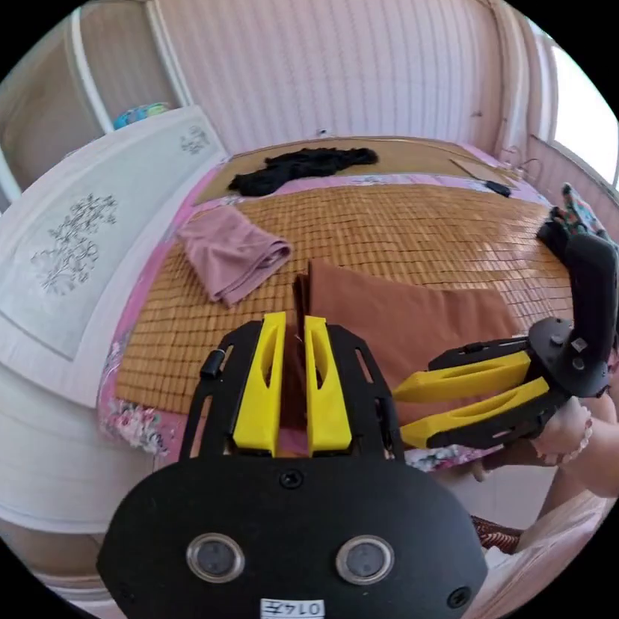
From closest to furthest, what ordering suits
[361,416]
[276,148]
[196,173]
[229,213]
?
[361,416] → [229,213] → [196,173] → [276,148]

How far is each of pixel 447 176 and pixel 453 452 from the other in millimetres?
1143

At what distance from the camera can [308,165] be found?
2.793 ft

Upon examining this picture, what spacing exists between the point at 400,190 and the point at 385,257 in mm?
432

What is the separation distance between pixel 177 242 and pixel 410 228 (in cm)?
83.3

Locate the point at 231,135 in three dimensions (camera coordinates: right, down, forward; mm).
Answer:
(-592, -1360, 1242)

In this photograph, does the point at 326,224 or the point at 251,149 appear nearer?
the point at 326,224

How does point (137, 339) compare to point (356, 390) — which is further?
point (137, 339)

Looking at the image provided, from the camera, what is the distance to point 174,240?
2.361 ft

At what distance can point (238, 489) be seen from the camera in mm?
41

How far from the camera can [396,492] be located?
0.041m

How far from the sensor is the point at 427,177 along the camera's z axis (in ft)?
2.582

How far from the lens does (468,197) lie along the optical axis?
26.33 inches

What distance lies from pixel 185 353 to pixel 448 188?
1.132m

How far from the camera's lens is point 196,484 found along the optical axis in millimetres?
40

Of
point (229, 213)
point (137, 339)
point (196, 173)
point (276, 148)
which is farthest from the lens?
point (276, 148)

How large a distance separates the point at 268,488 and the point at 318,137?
6.317 feet

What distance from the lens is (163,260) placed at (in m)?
0.659

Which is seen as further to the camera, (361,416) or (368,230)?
(368,230)

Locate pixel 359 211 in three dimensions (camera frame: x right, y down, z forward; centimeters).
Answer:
(16.9, -32.5, 64.7)

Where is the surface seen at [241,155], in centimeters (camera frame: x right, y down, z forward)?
(-52.2, -122.5, 135.5)

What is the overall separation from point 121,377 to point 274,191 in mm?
876

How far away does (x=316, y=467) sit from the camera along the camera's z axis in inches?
1.89
